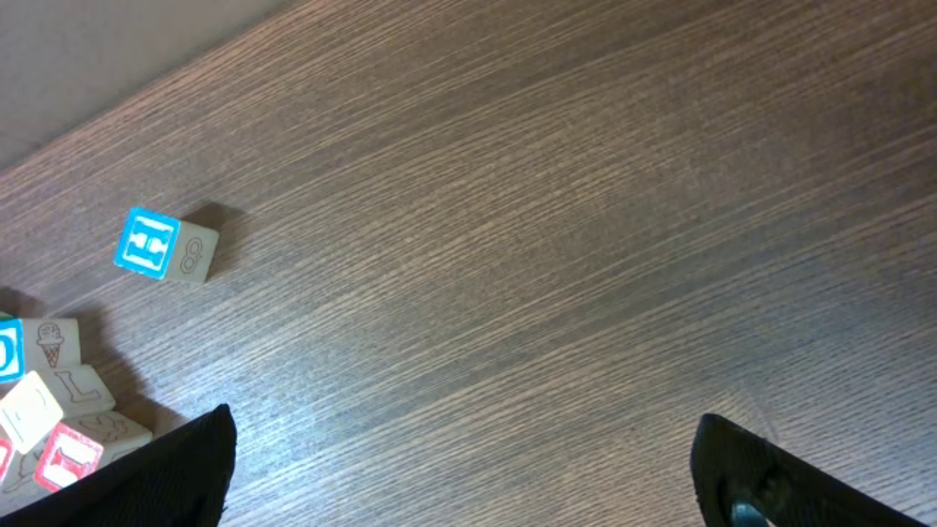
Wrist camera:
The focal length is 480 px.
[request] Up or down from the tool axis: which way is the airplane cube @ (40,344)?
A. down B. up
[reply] A. down
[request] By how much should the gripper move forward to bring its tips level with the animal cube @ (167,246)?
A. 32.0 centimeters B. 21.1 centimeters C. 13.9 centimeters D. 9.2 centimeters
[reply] C. 13.9 centimeters
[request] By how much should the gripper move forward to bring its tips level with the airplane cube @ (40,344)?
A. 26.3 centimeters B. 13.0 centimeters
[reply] B. 13.0 centimeters
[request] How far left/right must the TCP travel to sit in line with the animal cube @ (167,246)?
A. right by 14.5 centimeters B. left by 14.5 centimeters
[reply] B. left by 14.5 centimeters
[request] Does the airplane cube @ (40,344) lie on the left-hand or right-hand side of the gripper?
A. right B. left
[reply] B. left
